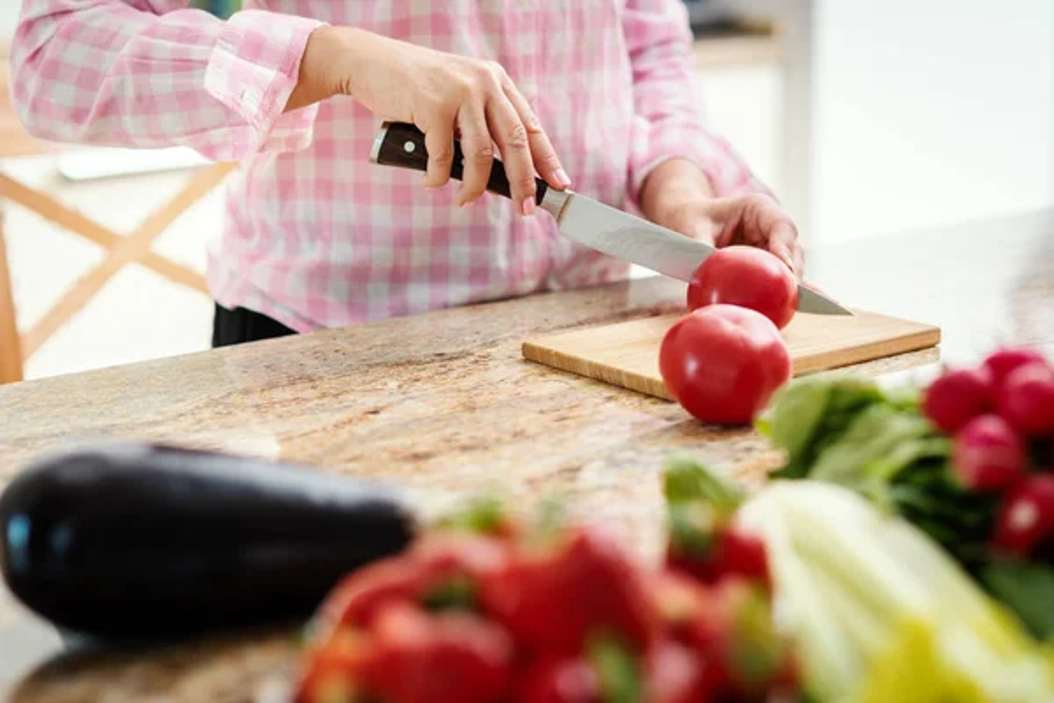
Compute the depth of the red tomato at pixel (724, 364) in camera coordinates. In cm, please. 112.2
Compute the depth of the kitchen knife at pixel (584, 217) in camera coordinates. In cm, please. 132.6
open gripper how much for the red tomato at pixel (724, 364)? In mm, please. 73
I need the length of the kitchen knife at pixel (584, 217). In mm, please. 335
